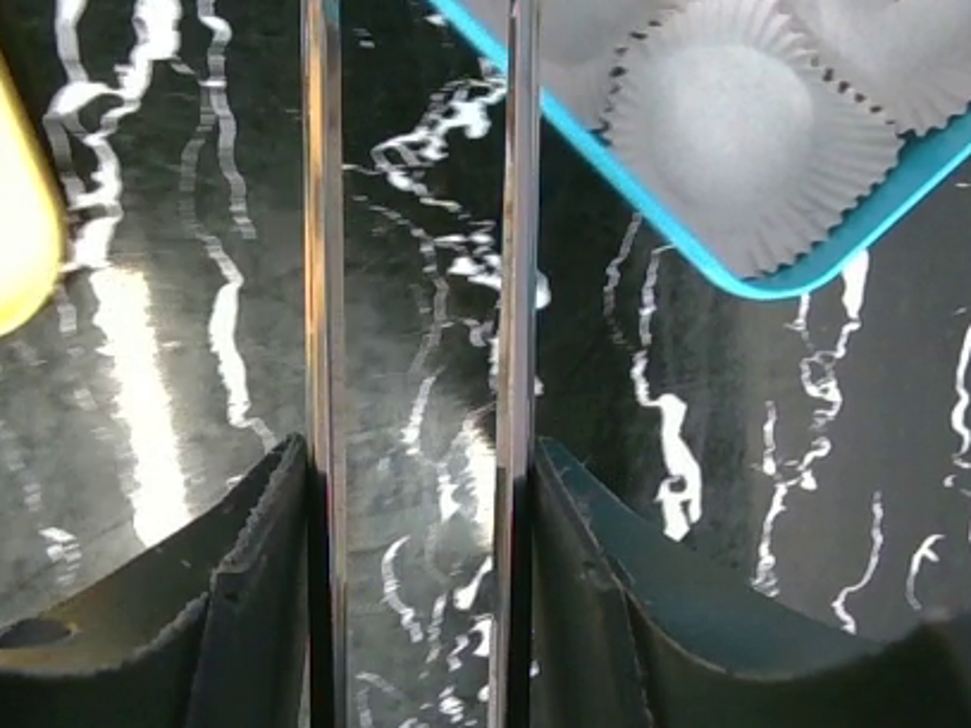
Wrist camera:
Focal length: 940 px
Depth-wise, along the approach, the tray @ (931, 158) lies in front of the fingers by 10cm.
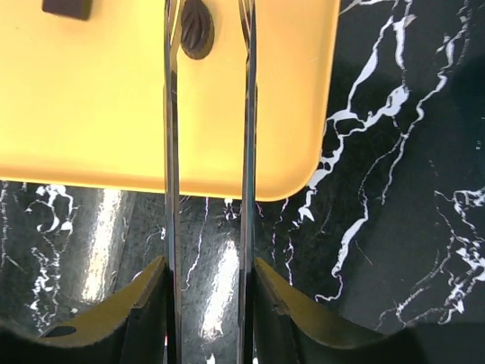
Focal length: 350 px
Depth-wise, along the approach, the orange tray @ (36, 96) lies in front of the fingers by 15cm.
